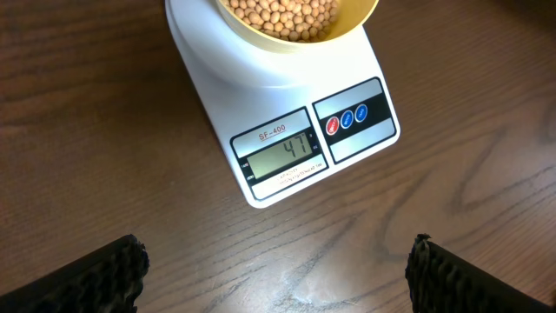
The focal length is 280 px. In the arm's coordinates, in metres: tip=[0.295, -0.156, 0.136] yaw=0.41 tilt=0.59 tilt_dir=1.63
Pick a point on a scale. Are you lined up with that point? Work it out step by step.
Scale: pixel (300, 108)
Where the gripper would land: (240, 212)
Gap right in the image: about 0.043 m
Gap up in the image: about 0.086 m
Image right, in the arm's axes = (cos(yaw), sin(yaw)) = (cos(0.41), sin(0.41)) = (0.917, 0.399)
Image up, in the arm's axes = (-sin(yaw), cos(yaw)) = (-0.399, 0.917)
Move = gap right * image right + gap up * image up = 0.043 * (0.917, 0.399) + 0.086 * (-0.399, 0.917) = (0.005, 0.096) m
Goal = tip + move = (0.295, -0.156) + (0.005, 0.096) = (0.300, -0.060) m
Distance to move = sqrt(0.005^2 + 0.096^2) = 0.096 m
Lined up (within 0.02 m)? 0.096 >= 0.02, so no
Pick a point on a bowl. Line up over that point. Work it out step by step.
Bowl: pixel (273, 46)
Where the gripper would land: (240, 212)
Gap right in the image: about 0.011 m
Gap up in the image: about 0.111 m
Image right, in the arm's axes = (cos(yaw), sin(yaw)) = (cos(0.41), sin(0.41)) = (0.917, 0.399)
Image up, in the arm's axes = (-sin(yaw), cos(yaw)) = (-0.399, 0.917)
Move = gap right * image right + gap up * image up = 0.011 * (0.917, 0.399) + 0.111 * (-0.399, 0.917) = (-0.034, 0.106) m
Goal = tip + move = (0.295, -0.156) + (-0.034, 0.106) = (0.261, -0.050) m
Distance to move = sqrt((-0.034)^2 + 0.106^2) = 0.111 m
Lined up before moving (within 0.02 m)? 0.111 >= 0.02, so no
